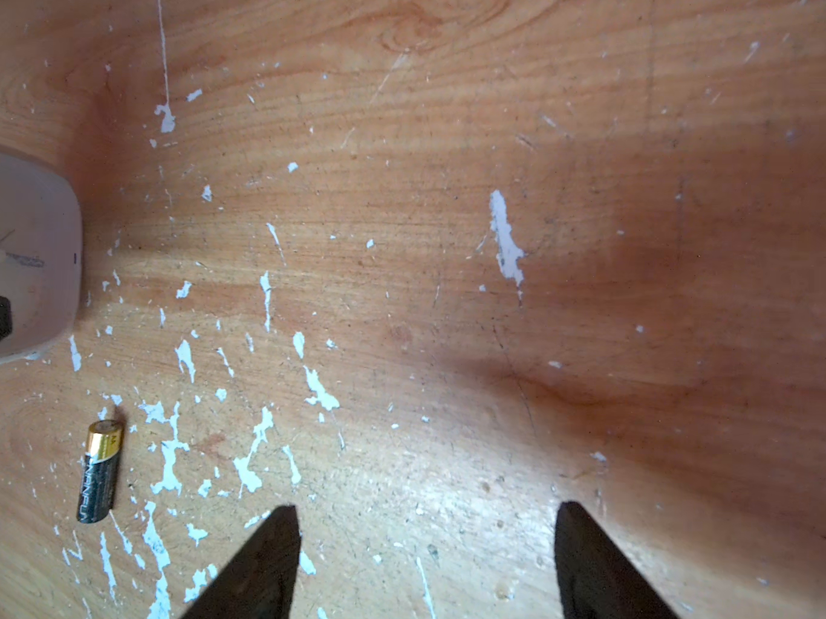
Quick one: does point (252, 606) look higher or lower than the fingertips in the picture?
lower
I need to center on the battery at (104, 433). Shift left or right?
left
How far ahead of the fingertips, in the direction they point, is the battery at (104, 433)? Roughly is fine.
9 cm
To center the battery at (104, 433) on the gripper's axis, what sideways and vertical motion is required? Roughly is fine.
left 17 cm, down 7 cm
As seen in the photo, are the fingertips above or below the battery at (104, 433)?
below
